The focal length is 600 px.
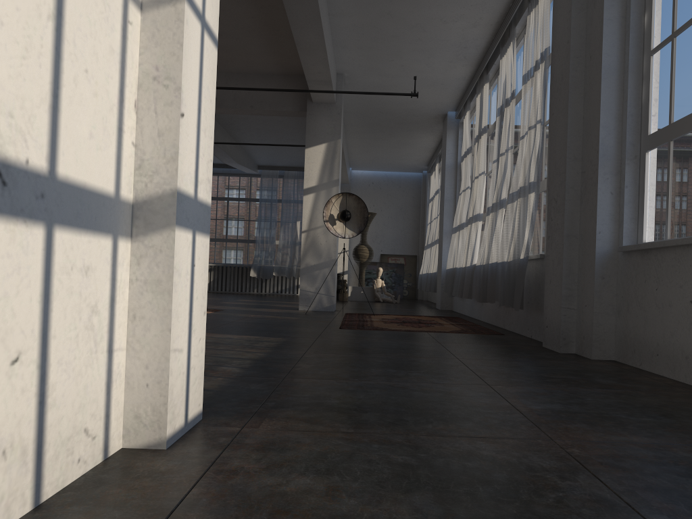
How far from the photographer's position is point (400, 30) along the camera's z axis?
322 inches

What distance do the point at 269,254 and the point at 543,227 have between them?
13.0 metres

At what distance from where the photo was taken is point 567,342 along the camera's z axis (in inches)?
194

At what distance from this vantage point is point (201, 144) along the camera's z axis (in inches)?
81.9

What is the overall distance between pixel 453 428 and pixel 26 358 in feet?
4.79

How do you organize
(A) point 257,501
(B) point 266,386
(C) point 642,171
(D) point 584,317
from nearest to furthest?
(A) point 257,501, (B) point 266,386, (C) point 642,171, (D) point 584,317

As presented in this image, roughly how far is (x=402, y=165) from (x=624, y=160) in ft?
43.9

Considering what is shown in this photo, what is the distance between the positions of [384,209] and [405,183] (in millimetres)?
1050

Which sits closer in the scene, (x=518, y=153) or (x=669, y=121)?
(x=669, y=121)

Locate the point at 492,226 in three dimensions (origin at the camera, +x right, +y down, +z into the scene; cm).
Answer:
(156, -59, 769)

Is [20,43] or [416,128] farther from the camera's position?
[416,128]

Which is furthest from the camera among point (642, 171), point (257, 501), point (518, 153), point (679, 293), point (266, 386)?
point (518, 153)

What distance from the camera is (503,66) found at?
26.6ft

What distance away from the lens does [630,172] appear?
451 centimetres

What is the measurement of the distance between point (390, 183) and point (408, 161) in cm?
188

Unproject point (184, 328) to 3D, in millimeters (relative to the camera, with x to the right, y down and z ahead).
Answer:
(-616, 183, 1974)

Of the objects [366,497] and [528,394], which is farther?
[528,394]

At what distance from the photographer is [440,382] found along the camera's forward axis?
3242 mm

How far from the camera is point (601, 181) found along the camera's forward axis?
4.59 meters

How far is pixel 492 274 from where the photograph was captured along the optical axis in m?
7.38

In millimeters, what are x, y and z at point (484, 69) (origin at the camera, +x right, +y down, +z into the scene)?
(1745, -3134, 9225)

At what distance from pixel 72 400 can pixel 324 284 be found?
8.44 metres

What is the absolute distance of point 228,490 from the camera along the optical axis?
4.94 feet
